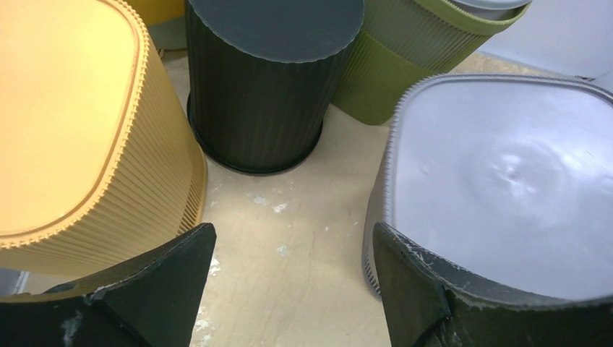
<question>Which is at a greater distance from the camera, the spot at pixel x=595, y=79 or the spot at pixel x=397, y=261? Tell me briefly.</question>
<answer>The spot at pixel x=595, y=79 is more distant.</answer>
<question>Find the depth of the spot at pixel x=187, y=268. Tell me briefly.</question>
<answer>Somewhere near 111 millimeters.</answer>
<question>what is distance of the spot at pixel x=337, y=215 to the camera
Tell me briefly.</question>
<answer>Its depth is about 545 millimeters.</answer>
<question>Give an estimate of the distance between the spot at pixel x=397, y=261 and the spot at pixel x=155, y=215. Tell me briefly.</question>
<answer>Around 258 millimeters.</answer>
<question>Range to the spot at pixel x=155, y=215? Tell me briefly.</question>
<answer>Around 295 millimeters.</answer>
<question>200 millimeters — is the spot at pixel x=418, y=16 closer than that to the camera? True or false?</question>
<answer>False.</answer>
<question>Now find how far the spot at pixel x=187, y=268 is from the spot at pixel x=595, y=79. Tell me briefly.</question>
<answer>Approximately 1132 millimeters.</answer>
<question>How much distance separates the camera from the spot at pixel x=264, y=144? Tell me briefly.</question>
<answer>About 439 millimeters from the camera.</answer>
